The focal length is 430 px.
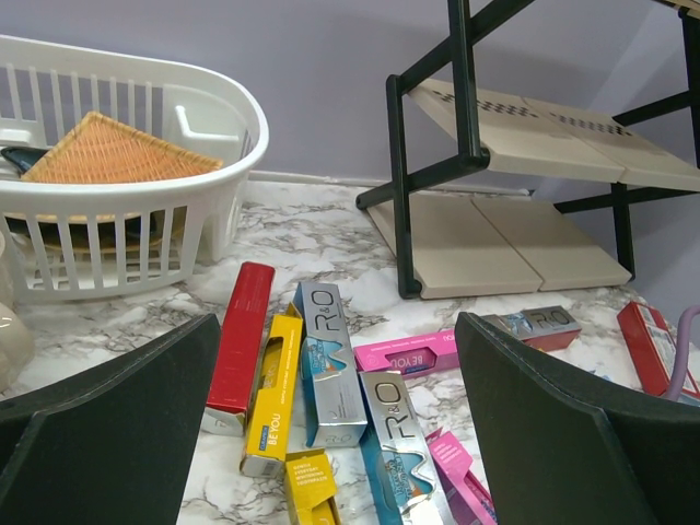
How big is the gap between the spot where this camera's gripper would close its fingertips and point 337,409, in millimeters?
274

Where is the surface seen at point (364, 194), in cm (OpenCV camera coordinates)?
(2.0, -12.6, 73.2)

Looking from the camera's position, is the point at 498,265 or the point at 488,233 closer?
the point at 498,265

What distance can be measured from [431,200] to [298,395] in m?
0.48

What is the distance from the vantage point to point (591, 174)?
546 millimetres

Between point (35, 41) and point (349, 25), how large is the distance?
1.369 feet

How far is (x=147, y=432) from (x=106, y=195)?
31.5 cm

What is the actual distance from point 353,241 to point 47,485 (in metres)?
0.61

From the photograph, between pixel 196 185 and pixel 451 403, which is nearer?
pixel 196 185

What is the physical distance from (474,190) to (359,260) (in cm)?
45.6

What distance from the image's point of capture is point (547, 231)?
837 mm

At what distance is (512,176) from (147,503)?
1031 mm

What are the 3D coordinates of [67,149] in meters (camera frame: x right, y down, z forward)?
(-0.358, -0.148, 0.530)

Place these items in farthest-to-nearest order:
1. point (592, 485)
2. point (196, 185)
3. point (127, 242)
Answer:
1. point (127, 242)
2. point (196, 185)
3. point (592, 485)

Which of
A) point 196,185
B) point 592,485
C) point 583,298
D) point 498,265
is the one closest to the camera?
point 592,485

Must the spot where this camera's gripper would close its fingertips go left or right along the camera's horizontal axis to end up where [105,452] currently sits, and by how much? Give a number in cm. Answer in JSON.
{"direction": "left", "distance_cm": 4.1}

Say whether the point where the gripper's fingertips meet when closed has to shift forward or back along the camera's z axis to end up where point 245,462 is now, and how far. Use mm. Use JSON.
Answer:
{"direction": "forward", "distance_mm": 204}

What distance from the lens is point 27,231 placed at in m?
0.37

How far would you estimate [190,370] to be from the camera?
123mm

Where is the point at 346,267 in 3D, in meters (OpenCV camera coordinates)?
(-0.010, -0.001, 0.622)

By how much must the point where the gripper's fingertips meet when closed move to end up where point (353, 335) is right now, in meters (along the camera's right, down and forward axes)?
(0.007, 0.064, 0.379)

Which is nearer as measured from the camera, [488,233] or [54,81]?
[54,81]

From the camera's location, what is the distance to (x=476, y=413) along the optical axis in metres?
0.13

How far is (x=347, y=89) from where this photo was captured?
72.0 cm

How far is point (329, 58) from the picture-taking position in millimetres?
677

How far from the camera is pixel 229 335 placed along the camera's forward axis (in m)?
0.41

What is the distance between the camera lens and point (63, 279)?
41.9 centimetres
